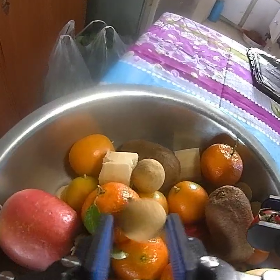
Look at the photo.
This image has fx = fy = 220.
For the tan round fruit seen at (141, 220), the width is 1.0 inches.
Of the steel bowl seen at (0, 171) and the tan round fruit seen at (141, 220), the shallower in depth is the tan round fruit.
